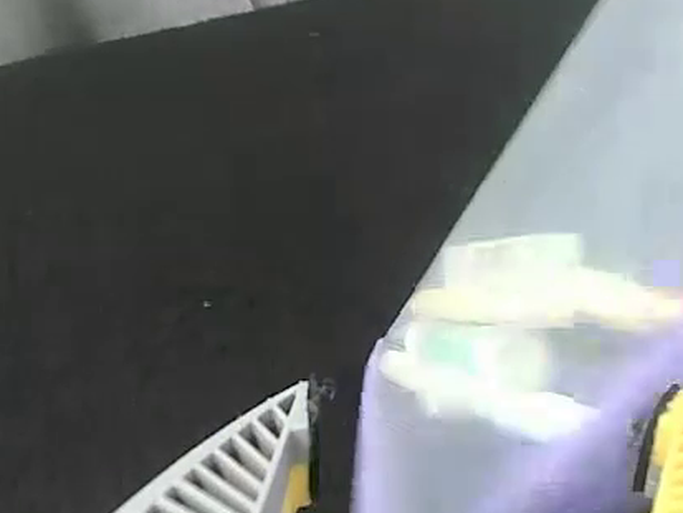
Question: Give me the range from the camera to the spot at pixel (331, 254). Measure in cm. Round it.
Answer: around 36 centimeters

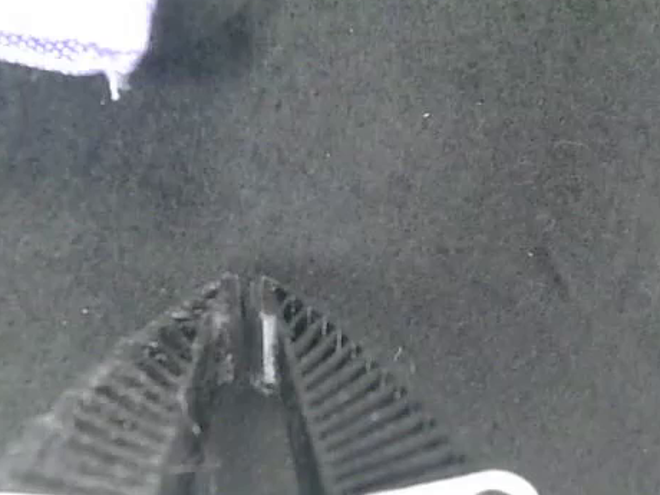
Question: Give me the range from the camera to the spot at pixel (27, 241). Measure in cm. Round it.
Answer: around 14 centimeters

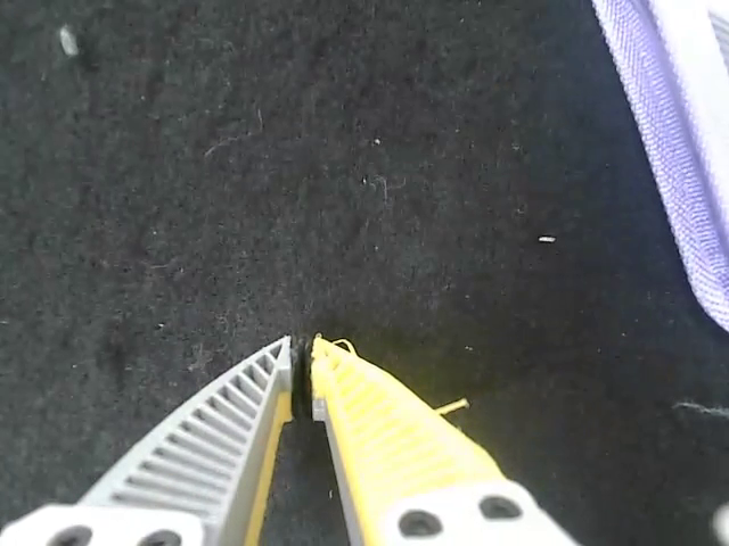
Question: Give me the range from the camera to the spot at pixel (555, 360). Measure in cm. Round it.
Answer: around 14 centimeters

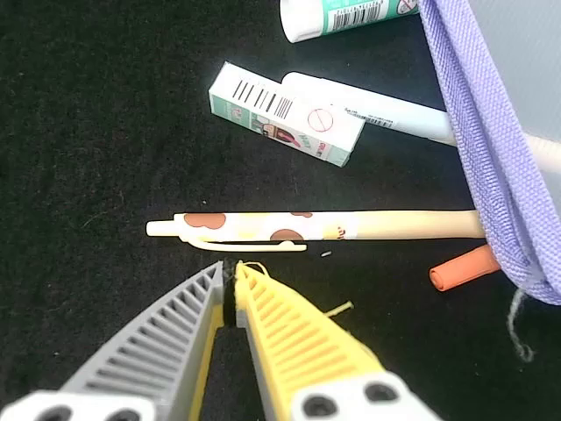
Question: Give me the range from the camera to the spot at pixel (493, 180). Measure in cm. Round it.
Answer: around 15 centimeters

